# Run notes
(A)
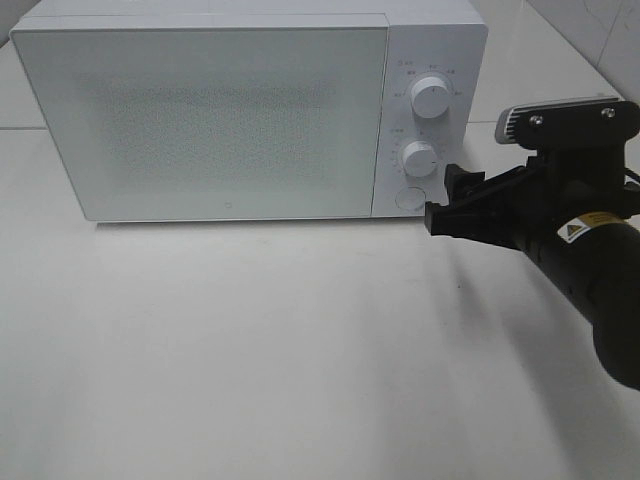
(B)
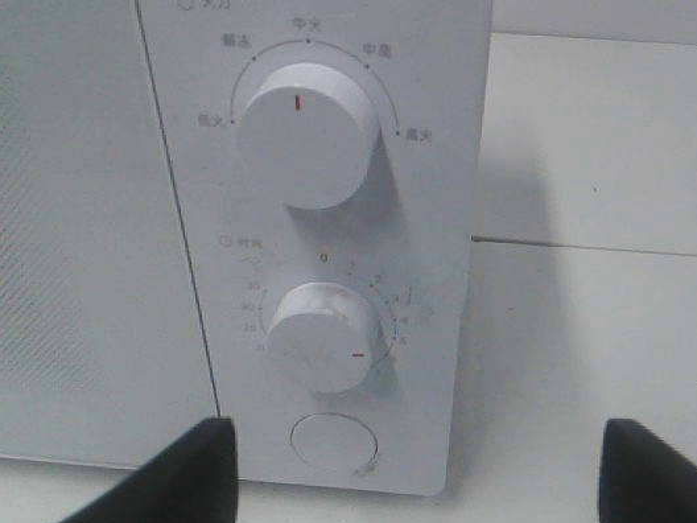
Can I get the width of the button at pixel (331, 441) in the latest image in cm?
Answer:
That'd be about 3.5 cm.
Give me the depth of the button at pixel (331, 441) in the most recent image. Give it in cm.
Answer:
Depth: 26.9 cm.
